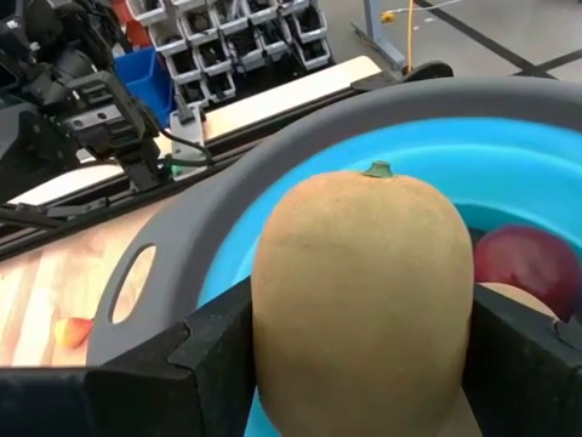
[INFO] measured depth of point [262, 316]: 3.1 inches
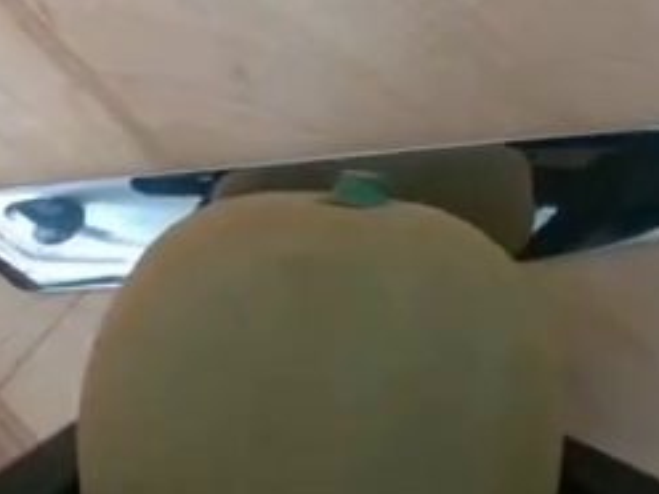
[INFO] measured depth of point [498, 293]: 3.1 inches
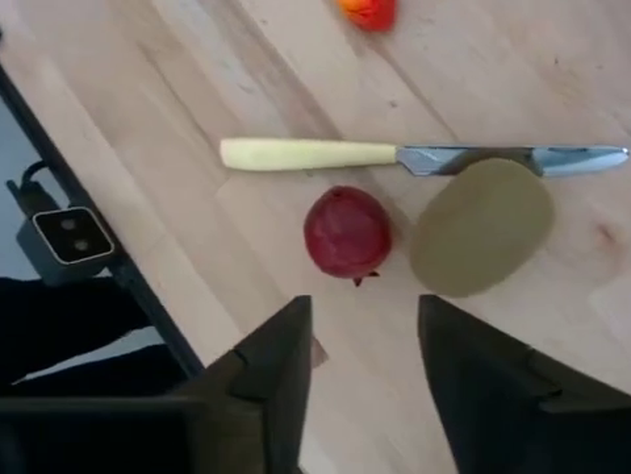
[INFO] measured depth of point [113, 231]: 12.7 inches
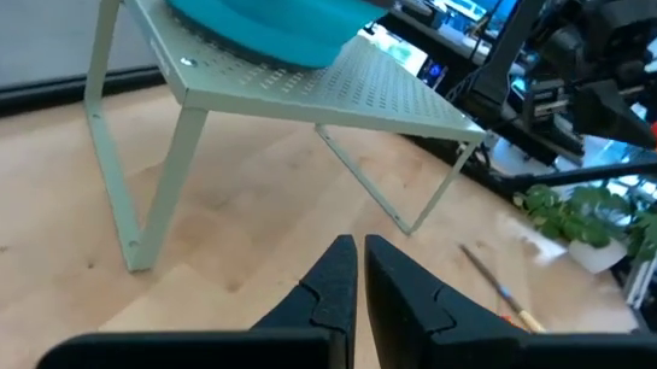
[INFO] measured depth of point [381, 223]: 18.6 inches
